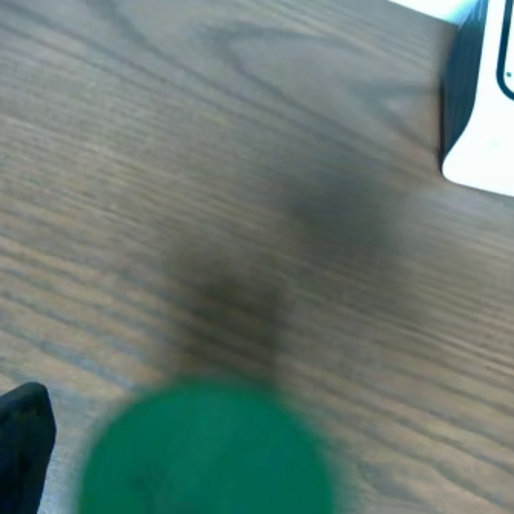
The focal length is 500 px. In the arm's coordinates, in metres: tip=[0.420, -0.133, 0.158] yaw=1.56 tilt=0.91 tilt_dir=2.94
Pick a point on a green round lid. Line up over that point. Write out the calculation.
Green round lid: pixel (206, 450)
Where the gripper would land: (202, 445)
Offset right in the image ≈ 0.002 m
Offset up in the image ≈ -0.002 m
Image right, in the arm's axes = (cos(yaw), sin(yaw)) = (cos(1.56), sin(1.56)) = (0.011, 1.000)
Image up, in the arm's axes = (-sin(yaw), cos(yaw)) = (-1.000, 0.011)
Move = offset right · image right + offset up · image up = 0.002 · (0.011, 1.000) + (-0.002) · (-1.000, 0.011) = (0.002, 0.002) m
New position = tip + move = (0.420, -0.133) + (0.002, 0.002) = (0.422, -0.131) m
Distance to move = √(0.002² + 0.002²) = 0.003 m
Lined up already (within 0.02 m)? 0.003 < 0.02, so yes
